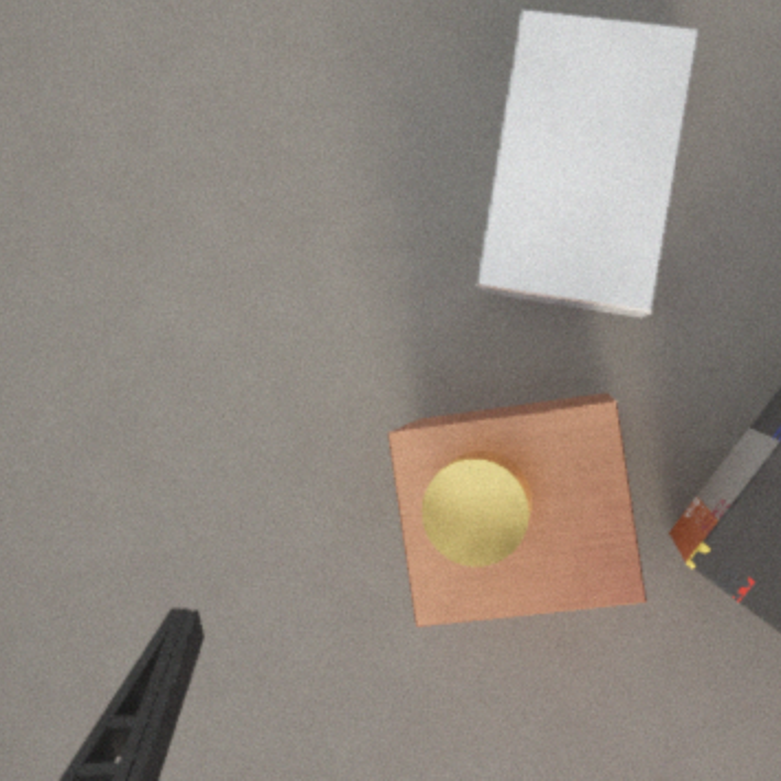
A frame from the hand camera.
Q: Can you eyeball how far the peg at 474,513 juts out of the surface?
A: 2 cm
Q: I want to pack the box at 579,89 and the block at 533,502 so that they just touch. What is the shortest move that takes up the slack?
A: 3 cm
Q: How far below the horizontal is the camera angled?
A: 78 deg
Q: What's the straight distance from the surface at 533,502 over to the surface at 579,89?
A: 13 cm
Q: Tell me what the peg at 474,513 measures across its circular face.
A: 3 cm
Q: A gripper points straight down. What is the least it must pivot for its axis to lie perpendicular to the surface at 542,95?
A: 0 deg
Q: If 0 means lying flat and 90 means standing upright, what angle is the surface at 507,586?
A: 0 deg
